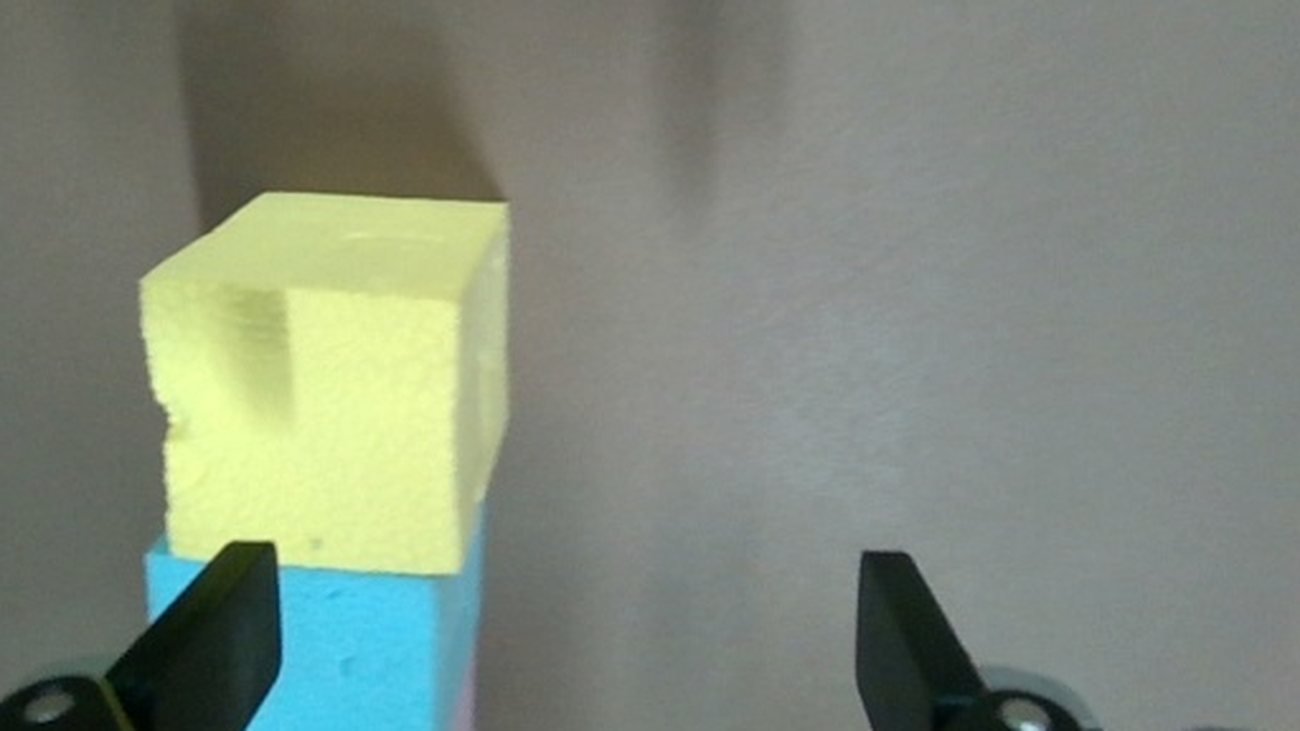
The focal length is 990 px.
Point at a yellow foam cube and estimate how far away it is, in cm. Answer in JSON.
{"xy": [328, 331], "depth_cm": 17.4}
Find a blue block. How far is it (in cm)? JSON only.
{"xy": [351, 724], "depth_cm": 19.7}
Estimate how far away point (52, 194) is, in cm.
23.5
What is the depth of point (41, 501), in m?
0.260
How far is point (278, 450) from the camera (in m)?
0.180
